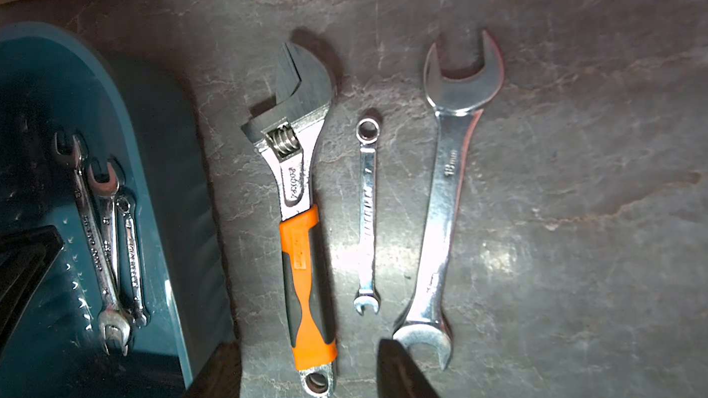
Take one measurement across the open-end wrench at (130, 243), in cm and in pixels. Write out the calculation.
True span ≈ 10.1 cm
Edge pixels: (124, 191), (141, 326)
Span in pixels = √((141 − 124)² + (326 − 191)²) = 136 px
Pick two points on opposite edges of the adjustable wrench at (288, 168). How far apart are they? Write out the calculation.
True span ≈ 16.5 cm
Edge pixels: (287, 43), (290, 342)
Span in pixels = √((290 − 287)² + (342 − 43)²) = 299 px
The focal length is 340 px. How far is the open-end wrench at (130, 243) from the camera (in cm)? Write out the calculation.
Depth = focal length × true span / span in pixels = 340 × 10.1 / 136 = 25.2 cm
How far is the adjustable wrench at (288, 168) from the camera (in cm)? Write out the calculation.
Depth = focal length × true span / span in pixels = 340 × 16.5 / 299 = 18.8 cm
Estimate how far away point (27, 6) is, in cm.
22.7
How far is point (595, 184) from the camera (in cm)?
15.7
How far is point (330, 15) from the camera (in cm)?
17.3
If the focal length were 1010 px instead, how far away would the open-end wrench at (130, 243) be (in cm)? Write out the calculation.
Depth = focal length × true span / span in pixels = 1010 × 10.1 / 136 = 75.0 cm
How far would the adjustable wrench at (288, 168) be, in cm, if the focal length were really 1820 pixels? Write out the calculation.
Depth = focal length × true span / span in pixels = 1820 × 16.5 / 299 = 100.4 cm
